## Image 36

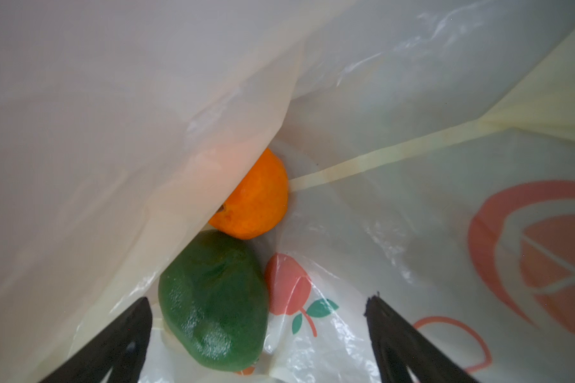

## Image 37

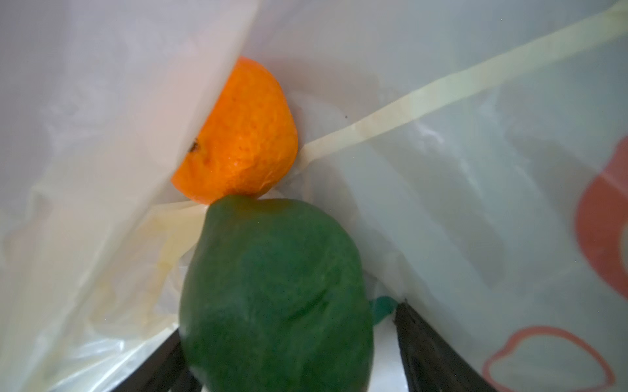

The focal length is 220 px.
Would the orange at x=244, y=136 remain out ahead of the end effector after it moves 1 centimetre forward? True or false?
True
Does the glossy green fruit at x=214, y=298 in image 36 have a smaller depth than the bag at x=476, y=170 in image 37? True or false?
False
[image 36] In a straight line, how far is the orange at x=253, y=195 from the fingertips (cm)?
About 5.7 centimetres
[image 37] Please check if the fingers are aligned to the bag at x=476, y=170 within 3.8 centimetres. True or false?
False
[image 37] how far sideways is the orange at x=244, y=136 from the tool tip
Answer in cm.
2.2 centimetres to the left
